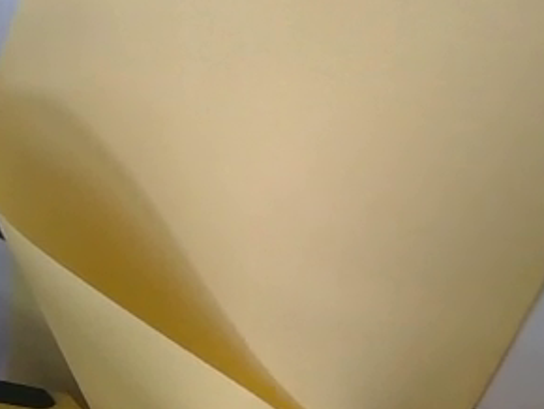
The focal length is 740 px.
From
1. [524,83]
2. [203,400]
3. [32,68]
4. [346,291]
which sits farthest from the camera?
[32,68]

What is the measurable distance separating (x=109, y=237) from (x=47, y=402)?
0.039 meters

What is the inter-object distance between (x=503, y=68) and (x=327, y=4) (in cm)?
2.2

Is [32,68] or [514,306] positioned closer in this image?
[514,306]

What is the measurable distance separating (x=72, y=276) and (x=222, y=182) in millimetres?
39

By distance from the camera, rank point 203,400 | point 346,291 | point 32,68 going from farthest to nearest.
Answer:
point 32,68, point 203,400, point 346,291

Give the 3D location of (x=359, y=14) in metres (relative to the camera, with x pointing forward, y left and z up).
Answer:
(0.077, -0.009, 0.019)

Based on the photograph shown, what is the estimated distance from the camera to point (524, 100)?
6.5 centimetres

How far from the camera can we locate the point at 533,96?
2.55 inches

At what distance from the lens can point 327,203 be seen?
0.281ft

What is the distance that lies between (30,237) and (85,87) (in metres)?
0.031

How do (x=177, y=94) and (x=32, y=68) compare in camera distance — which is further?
(x=32, y=68)

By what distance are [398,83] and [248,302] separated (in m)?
0.039

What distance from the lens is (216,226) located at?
0.332ft

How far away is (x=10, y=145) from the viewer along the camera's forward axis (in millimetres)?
135

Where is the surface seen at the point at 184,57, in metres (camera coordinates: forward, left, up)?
(0.099, 0.011, 0.019)

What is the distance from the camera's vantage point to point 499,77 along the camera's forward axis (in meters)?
0.067

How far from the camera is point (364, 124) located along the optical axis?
7.9 centimetres

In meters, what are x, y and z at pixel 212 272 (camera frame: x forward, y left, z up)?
(0.104, 0.008, -0.010)

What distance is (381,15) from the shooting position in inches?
2.95

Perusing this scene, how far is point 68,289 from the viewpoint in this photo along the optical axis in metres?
0.125

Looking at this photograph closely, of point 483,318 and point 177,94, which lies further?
point 177,94

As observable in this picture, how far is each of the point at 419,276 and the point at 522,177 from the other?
17mm
